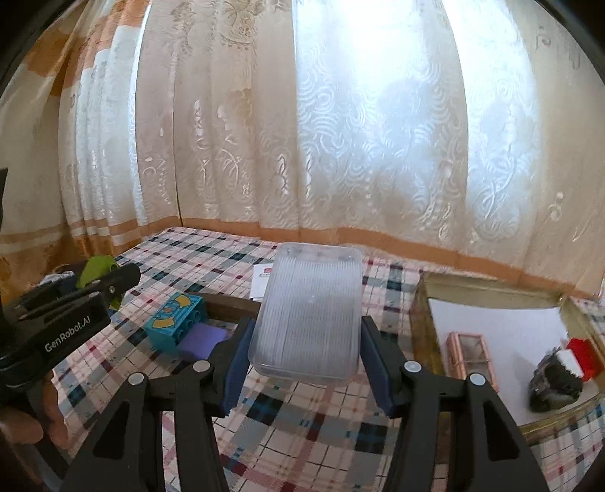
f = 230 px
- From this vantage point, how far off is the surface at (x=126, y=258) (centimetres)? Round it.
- 37 centimetres
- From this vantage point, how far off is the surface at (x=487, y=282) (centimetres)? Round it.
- 23 centimetres
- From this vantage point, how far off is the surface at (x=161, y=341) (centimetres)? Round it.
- 18 centimetres
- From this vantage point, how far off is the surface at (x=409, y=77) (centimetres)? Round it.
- 24 centimetres
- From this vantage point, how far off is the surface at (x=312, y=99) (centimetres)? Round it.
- 29 centimetres
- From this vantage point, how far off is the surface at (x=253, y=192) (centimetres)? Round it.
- 42 centimetres
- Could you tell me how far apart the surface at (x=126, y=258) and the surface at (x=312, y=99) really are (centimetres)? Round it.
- 45 centimetres
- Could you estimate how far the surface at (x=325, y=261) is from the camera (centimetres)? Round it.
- 14 centimetres
